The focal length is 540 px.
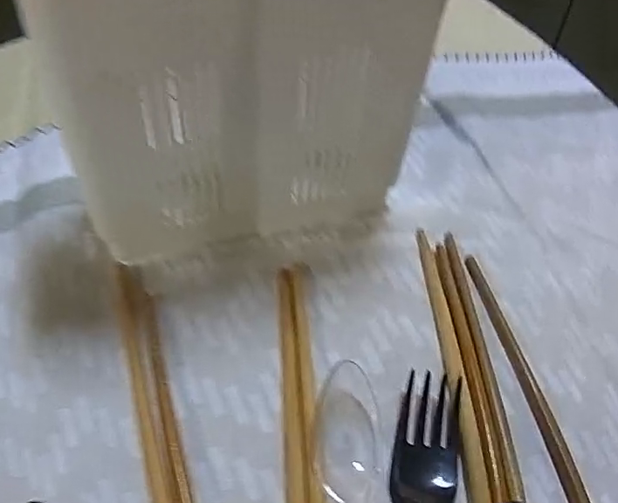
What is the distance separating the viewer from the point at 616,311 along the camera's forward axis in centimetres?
24.5

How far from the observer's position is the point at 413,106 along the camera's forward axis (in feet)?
0.714

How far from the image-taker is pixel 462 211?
0.275 metres

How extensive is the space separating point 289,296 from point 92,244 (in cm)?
9.9

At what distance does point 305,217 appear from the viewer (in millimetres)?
253

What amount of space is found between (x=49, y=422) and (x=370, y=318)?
0.462ft

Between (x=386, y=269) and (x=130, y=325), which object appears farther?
(x=386, y=269)

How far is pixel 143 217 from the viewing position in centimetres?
21.8

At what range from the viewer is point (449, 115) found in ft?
1.081

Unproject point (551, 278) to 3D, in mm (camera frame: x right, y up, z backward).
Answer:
(123, -9, -253)

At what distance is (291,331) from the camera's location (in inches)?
8.69

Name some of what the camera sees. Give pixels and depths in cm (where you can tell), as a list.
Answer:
- clear plastic spoon (348, 445)
- tall white slotted utensil holder (235, 79): 17.9 cm

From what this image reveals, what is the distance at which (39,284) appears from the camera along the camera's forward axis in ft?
0.749

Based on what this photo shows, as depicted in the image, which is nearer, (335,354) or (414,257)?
(335,354)

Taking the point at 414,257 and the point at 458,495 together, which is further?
the point at 414,257

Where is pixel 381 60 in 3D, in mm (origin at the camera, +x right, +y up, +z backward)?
(27, 72, -192)

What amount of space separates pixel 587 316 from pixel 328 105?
16.0 centimetres

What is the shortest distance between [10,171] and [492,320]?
0.271 metres
